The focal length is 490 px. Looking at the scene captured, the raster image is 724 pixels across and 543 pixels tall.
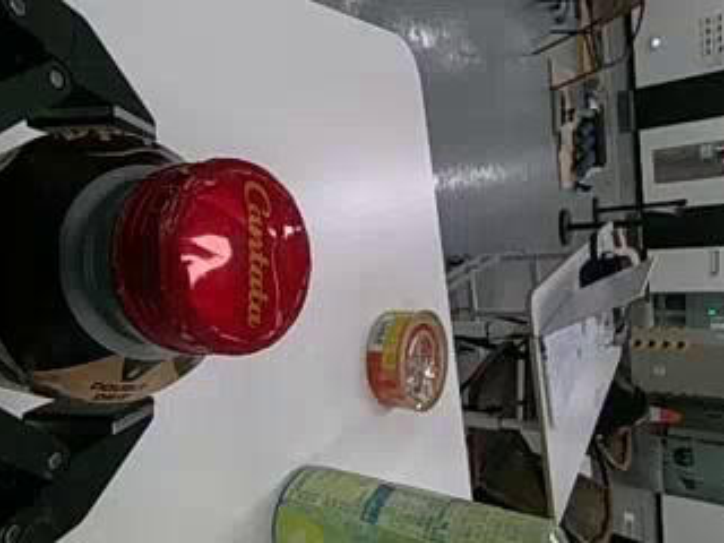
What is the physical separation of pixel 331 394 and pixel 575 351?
3.895ft

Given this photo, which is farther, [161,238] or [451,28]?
[451,28]

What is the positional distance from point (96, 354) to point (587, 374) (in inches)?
62.88

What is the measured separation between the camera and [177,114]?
0.24m

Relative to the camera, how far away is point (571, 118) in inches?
172.37

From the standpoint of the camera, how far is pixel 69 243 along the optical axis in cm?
9.2

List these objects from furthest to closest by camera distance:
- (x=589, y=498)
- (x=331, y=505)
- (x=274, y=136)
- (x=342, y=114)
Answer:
(x=589, y=498)
(x=342, y=114)
(x=274, y=136)
(x=331, y=505)

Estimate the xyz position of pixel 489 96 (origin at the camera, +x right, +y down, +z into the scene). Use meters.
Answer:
(0.832, -1.143, 3.163)

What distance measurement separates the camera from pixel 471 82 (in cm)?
295.6

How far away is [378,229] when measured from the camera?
380 millimetres

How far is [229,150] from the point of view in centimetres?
26.7

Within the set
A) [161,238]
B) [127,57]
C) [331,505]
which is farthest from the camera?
[331,505]

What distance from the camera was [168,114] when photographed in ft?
0.78

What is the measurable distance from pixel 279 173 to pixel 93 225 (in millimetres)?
210

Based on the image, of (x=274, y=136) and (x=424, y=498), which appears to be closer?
(x=424, y=498)

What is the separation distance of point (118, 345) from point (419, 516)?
0.18 m

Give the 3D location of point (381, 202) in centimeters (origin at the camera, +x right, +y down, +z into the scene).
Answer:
(1.5, -5.4, 38.4)

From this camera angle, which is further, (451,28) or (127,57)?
(451,28)

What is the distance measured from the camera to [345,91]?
0.35 meters

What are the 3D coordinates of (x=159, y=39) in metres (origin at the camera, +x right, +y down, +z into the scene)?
(-0.097, -0.112, 0.235)

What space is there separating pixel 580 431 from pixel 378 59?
1335 millimetres

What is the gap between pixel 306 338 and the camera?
305 mm

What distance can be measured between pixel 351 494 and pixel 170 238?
0.22 metres
